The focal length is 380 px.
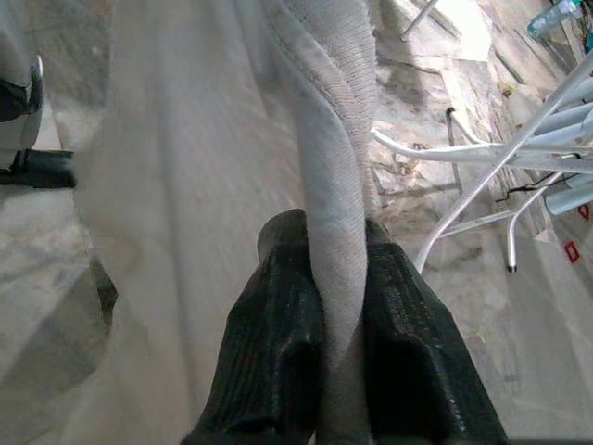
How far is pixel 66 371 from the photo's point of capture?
2.049 ft

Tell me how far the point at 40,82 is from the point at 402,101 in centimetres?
98.4

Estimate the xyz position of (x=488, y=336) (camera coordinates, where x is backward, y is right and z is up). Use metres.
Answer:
(-1.085, 0.560, -0.339)

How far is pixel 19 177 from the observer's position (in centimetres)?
63.4

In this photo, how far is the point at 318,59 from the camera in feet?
0.212

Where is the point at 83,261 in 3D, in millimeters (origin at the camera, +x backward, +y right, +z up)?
(-669, -375, -77)

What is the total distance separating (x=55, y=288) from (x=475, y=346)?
1.030 meters

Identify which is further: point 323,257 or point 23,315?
point 23,315

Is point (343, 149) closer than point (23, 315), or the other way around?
point (343, 149)

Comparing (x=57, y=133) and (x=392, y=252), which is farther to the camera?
(x=57, y=133)

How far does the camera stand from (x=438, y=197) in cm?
114.4

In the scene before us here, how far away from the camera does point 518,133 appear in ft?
2.392

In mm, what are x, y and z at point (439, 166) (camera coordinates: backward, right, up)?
(-1180, 453, 164)

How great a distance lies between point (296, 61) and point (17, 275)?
73.8 centimetres

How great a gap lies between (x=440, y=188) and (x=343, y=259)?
1186 mm

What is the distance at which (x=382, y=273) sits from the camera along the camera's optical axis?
0.214 ft

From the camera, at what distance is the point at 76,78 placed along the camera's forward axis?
2.438 ft

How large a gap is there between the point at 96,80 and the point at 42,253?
14.16 inches

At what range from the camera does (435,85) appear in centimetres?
126.4

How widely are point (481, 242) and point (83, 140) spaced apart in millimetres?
1109

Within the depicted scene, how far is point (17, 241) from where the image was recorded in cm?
63.7
